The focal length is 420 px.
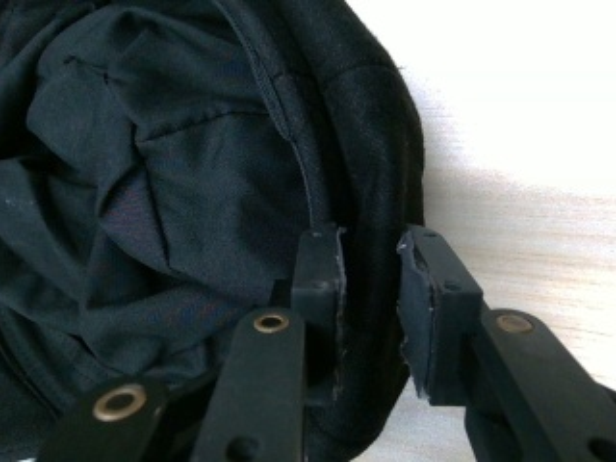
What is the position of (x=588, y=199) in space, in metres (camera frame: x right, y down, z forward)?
(0.093, -0.011, 0.133)

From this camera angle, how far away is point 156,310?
0.546 ft

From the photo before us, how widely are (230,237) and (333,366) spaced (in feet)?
0.194

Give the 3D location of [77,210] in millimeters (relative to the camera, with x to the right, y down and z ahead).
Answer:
(-102, -9, 191)

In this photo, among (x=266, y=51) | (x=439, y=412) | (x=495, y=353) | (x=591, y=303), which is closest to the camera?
(x=495, y=353)

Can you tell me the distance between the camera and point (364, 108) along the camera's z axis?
0.095m

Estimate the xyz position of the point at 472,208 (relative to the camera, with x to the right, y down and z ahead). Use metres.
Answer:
(0.060, -0.008, 0.149)

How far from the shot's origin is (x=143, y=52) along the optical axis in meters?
0.141

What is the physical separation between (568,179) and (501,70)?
4.5 cm

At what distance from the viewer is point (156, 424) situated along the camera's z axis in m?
0.055

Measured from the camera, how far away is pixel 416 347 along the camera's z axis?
0.265ft

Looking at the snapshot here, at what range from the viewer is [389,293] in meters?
0.099

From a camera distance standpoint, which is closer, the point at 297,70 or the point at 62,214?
the point at 297,70

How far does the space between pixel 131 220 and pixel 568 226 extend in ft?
0.479

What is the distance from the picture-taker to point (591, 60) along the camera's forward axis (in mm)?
132

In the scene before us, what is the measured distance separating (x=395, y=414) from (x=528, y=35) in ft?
0.485

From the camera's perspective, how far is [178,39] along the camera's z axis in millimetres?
142

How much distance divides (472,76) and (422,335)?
11.1 centimetres

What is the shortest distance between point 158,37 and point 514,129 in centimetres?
12.6

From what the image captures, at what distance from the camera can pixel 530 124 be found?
141 mm

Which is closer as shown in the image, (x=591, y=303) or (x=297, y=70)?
(x=297, y=70)

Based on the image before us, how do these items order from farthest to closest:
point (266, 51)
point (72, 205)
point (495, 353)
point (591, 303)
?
point (72, 205), point (591, 303), point (266, 51), point (495, 353)

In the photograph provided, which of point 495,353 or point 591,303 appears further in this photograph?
point 591,303
